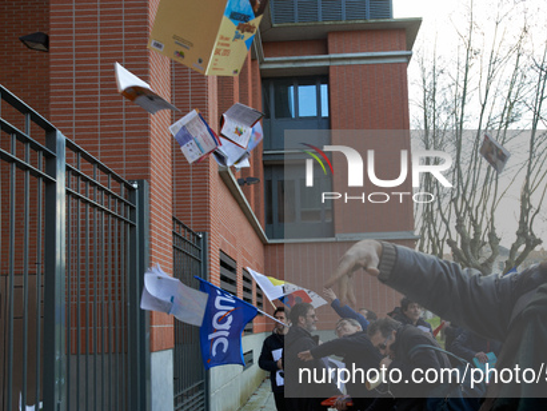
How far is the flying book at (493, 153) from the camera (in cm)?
369.5
